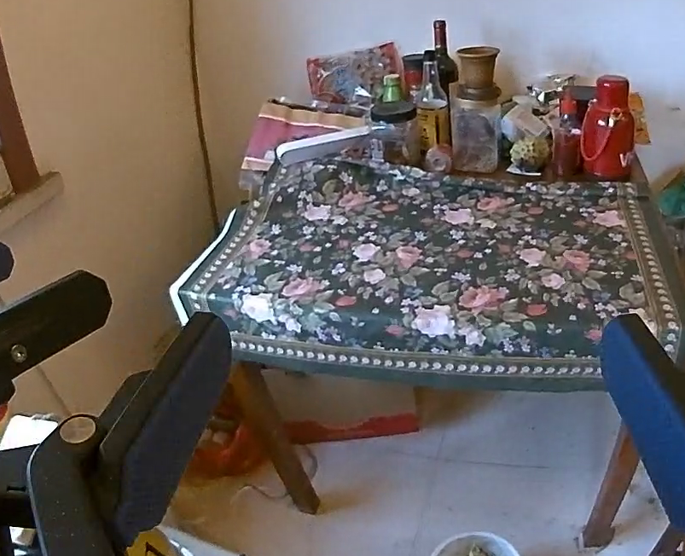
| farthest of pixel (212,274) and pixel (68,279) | Pixel (212,274). |
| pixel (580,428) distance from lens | 126.4 centimeters. |
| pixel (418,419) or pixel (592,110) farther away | Pixel (418,419). |
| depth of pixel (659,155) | 112.6 centimeters. |
